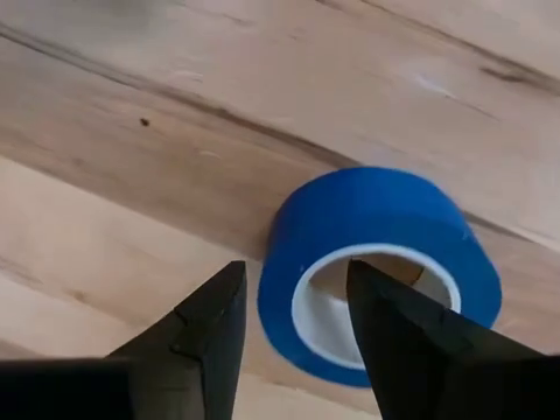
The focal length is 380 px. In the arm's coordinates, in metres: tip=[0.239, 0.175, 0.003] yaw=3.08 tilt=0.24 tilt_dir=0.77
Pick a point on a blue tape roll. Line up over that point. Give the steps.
Blue tape roll: pixel (398, 222)
Where the gripper would land: (303, 273)
Gap right in the image ≈ 0.022 m
Gap up in the image ≈ 0.023 m
Image right, in the arm's axes = (cos(yaw), sin(yaw)) = (cos(3.08), sin(3.08)) = (-0.998, 0.062)
Image up, in the arm's axes = (-sin(yaw), cos(yaw)) = (-0.062, -0.998)
Move = gap right × image right + gap up × image up = 0.022 × (-0.998, 0.062) + 0.023 × (-0.062, -0.998) = (-0.023, -0.022) m
Goal = tip + move = (0.239, 0.175) + (-0.023, -0.022) = (0.216, 0.153) m
Distance to move = √((-0.023)² + (-0.022)²) = 0.032 m
Lined up to begin with (within 0.02 m)? 0.032 ≥ 0.02, so no
